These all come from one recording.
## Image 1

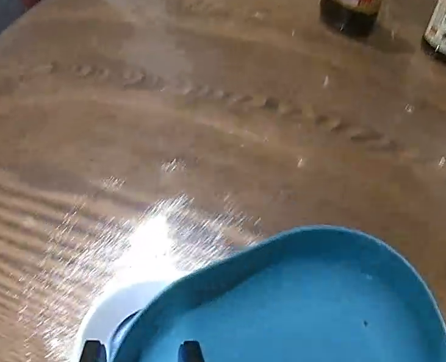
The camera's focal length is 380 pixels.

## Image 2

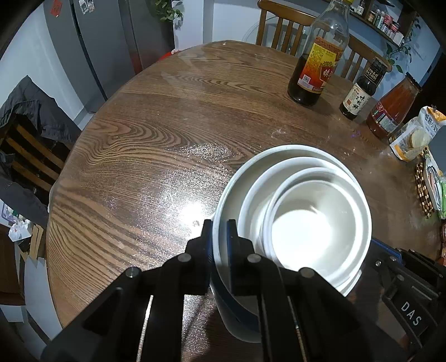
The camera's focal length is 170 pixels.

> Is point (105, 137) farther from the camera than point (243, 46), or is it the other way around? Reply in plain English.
Point (243, 46) is further away.
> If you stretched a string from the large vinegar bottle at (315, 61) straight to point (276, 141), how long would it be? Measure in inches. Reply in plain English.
That's roughly 5.8 inches.
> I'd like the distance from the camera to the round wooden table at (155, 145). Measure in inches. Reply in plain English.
It's about 8.4 inches away.
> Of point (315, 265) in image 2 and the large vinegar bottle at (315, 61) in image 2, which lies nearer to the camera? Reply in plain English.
Closer: point (315, 265) in image 2
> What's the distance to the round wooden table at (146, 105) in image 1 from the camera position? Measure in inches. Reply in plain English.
11.0 inches, roughly.
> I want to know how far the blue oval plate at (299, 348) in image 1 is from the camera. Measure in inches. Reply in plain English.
I'd say 5.0 inches.
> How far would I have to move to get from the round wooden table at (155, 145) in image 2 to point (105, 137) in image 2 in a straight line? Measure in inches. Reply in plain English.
~3.8 inches
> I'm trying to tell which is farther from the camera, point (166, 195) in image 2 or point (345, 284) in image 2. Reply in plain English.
Point (166, 195) in image 2 is farther.
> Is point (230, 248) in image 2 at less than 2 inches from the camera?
no
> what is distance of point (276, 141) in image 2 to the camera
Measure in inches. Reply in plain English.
The depth is 9.0 inches.
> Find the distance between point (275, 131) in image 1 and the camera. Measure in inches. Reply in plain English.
10.8 inches or so.
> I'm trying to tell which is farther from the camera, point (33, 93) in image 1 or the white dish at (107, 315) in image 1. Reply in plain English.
Farther: point (33, 93) in image 1
